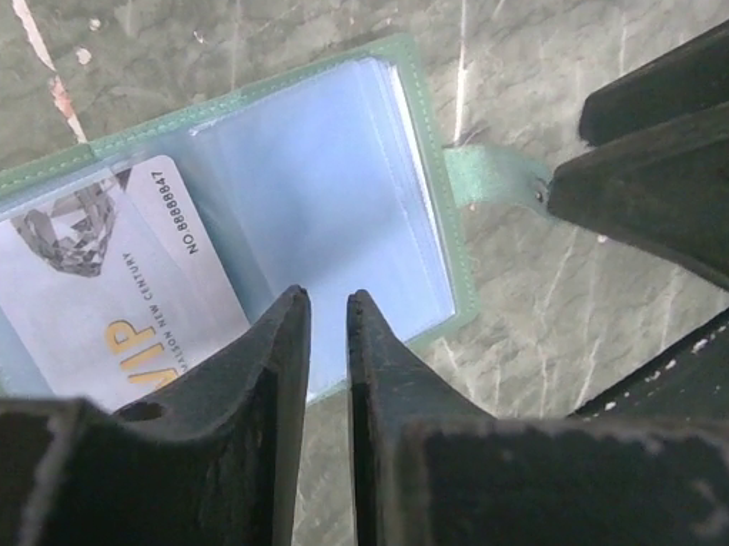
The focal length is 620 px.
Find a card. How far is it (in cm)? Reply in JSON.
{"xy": [100, 270], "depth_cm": 16.2}
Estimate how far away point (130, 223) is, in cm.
16.4
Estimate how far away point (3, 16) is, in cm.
15.1
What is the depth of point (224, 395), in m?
0.083
